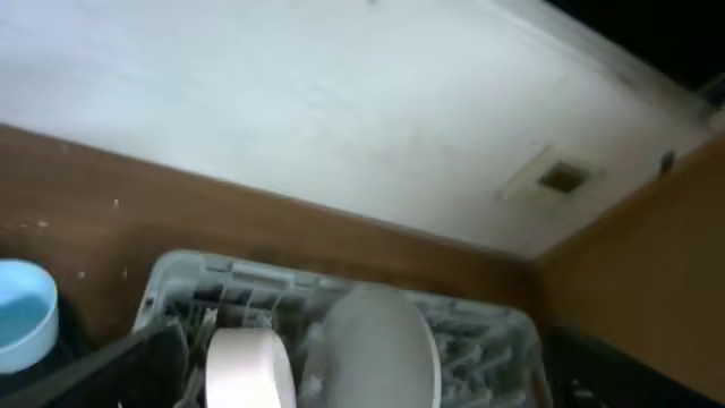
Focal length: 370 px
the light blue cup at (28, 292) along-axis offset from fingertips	18.7 cm
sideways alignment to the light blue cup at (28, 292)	29.5 cm to the left
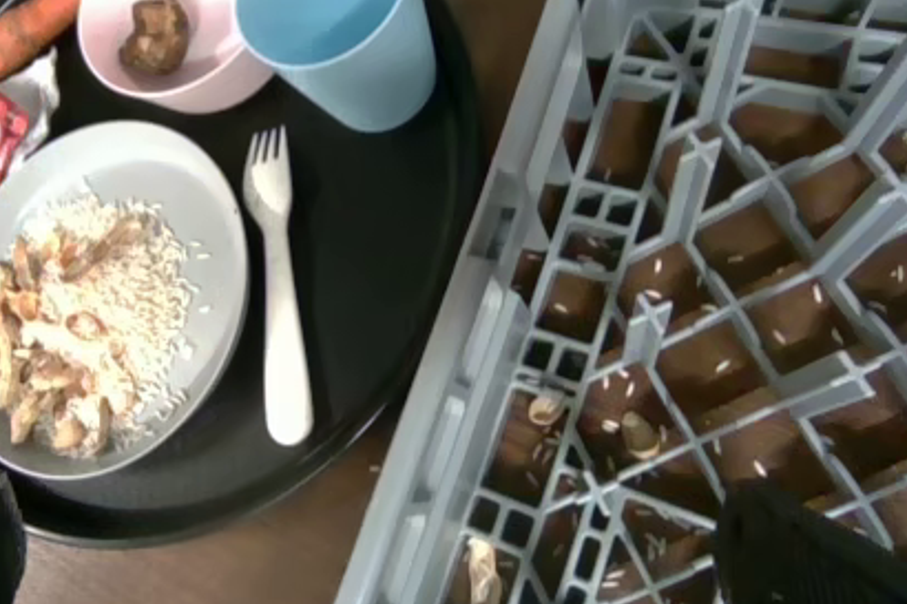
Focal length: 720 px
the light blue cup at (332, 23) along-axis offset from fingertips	28.3 cm
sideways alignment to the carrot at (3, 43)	21.9 cm to the left
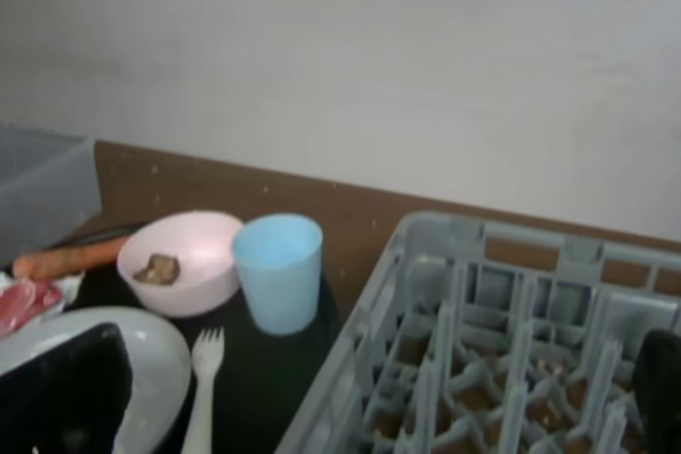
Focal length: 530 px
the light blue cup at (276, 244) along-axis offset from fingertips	33.3 cm
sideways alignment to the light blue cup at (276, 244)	9.2 cm to the left
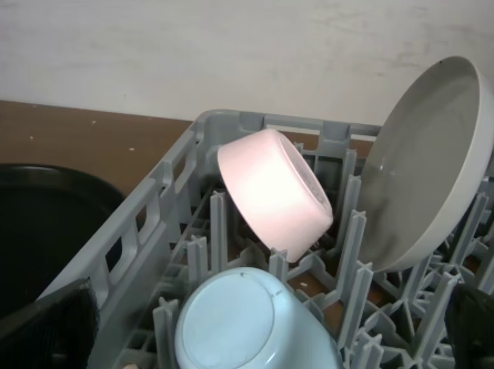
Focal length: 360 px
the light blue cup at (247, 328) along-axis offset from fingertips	4.3 cm
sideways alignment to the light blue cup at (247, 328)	0.9 cm to the left
